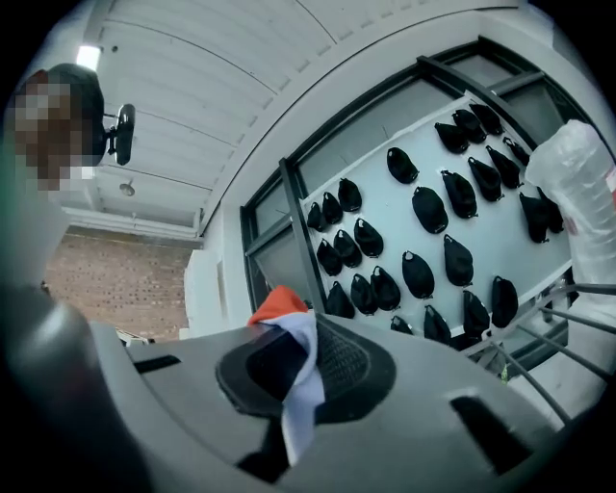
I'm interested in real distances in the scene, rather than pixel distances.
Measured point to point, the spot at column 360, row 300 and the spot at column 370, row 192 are 2.3 ft apart.
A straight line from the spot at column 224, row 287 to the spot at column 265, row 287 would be 1.5 ft long.
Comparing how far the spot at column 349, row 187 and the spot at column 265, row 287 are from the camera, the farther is the spot at column 265, row 287.
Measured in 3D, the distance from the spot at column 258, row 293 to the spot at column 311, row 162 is 5.0 ft.
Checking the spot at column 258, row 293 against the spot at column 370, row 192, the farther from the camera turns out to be the spot at column 258, row 293.
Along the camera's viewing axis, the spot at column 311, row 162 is 4.5 ft out.
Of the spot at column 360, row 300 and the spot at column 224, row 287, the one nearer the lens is the spot at column 360, row 300.
